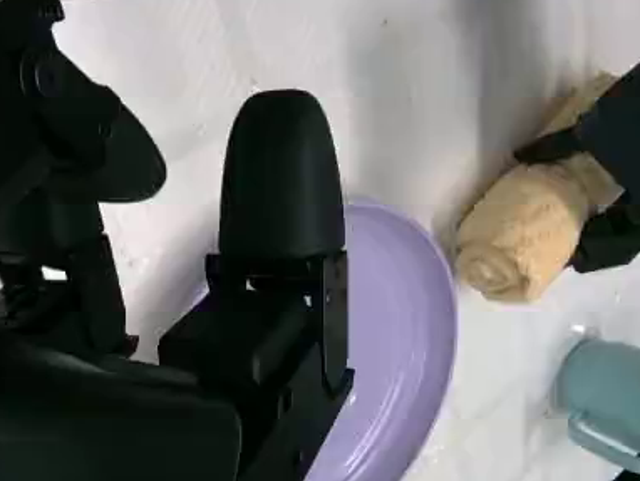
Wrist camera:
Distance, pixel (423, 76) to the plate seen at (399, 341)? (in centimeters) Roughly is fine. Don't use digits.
sixteen centimetres
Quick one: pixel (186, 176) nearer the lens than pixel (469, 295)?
yes
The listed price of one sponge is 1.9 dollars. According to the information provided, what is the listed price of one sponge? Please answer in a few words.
1.9 dollars
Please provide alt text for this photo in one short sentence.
Black robotic grippers work above a pale surface with household items on it.
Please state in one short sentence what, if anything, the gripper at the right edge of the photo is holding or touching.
The gripper at the right edge is holding a tan, rolled-up item that resembles a towel.
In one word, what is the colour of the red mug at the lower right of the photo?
Teal
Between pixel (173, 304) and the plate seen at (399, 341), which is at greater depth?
the plate seen at (399, 341)
